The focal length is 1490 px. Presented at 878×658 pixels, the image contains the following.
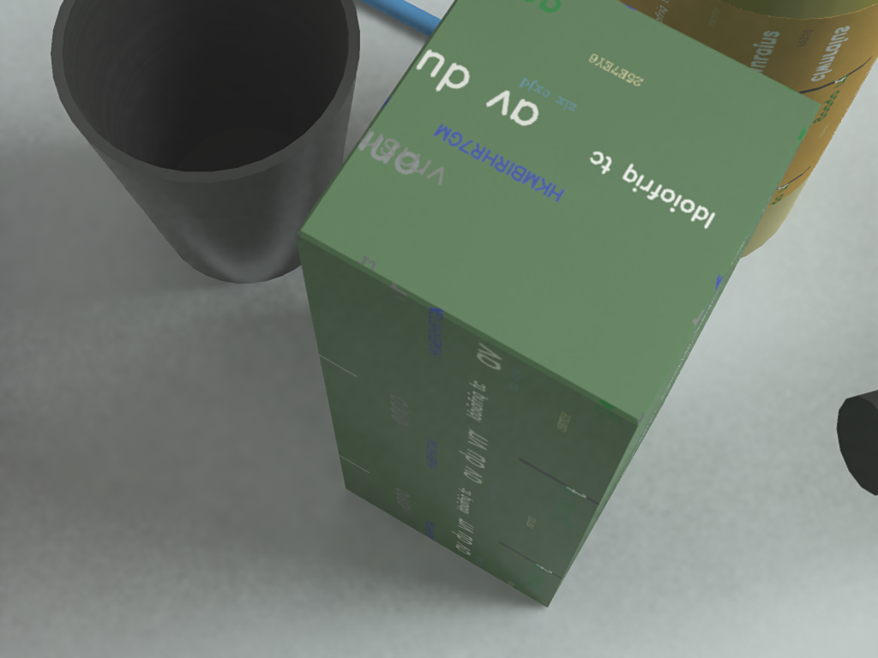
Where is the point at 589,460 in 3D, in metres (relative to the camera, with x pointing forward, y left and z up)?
(0.289, -0.029, -0.025)

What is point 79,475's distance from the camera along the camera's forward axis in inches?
17.74

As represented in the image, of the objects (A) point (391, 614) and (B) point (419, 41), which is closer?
(A) point (391, 614)

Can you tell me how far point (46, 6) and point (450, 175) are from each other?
282mm

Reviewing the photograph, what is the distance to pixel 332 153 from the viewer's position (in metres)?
0.407

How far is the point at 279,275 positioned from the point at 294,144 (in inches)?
3.90

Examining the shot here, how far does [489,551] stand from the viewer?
1.358ft

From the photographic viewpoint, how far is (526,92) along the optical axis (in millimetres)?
277

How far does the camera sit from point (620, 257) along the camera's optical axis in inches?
10.46

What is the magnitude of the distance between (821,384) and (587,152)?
21.7 centimetres

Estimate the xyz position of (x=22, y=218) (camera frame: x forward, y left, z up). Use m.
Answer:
(0.479, 0.133, 0.035)

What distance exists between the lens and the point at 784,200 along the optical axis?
0.445 metres

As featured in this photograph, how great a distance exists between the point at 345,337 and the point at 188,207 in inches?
4.16

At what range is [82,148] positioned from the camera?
19.19 inches

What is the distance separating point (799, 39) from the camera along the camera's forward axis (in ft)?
1.125

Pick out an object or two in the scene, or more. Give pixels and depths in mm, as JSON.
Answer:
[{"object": "cup", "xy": [214, 116], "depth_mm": 477}]

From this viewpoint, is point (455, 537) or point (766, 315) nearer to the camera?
point (455, 537)
